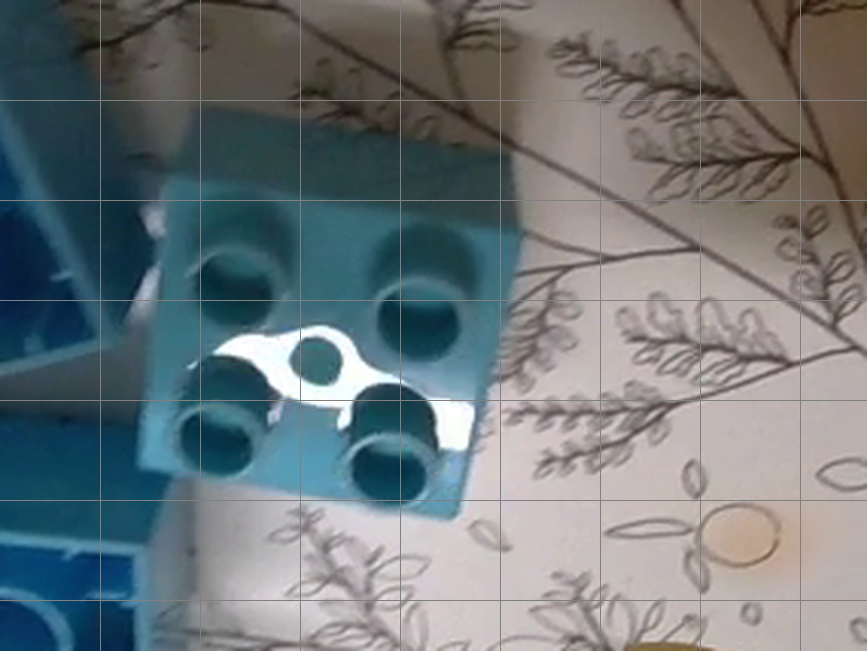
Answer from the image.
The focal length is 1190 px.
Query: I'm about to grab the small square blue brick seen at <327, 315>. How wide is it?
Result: 30 mm
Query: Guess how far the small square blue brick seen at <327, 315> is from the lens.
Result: 105 mm
